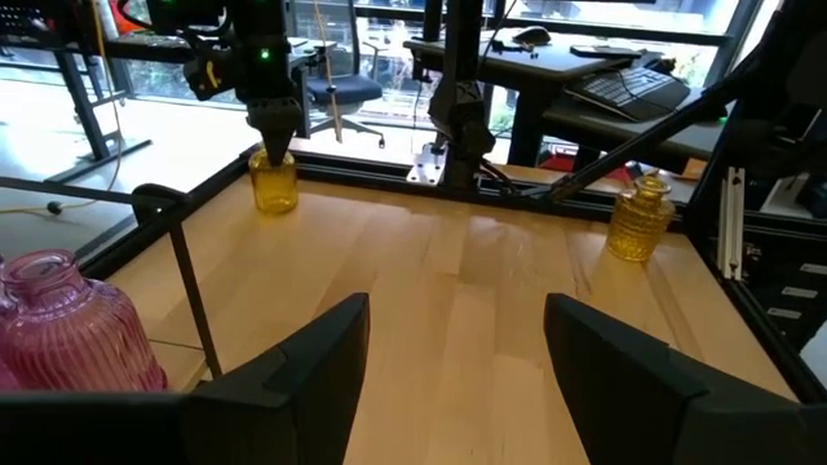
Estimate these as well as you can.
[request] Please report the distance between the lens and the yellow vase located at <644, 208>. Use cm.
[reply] 52.8 cm.
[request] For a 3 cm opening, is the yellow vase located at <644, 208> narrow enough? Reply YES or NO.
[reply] NO.
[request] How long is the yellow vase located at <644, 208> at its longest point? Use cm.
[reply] 10.9 cm.
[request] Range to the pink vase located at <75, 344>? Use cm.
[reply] 22.9 cm.
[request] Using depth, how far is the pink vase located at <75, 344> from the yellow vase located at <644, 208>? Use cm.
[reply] 57.1 cm.
